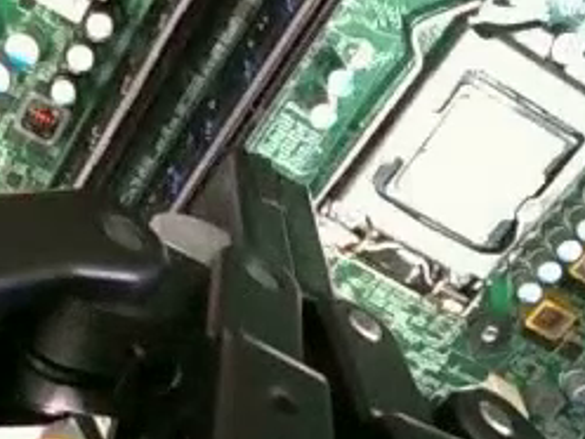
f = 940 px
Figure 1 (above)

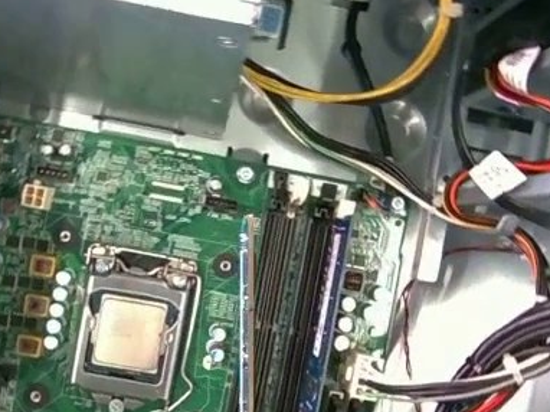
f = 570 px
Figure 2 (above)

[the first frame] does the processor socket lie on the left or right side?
right

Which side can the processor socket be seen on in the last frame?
left

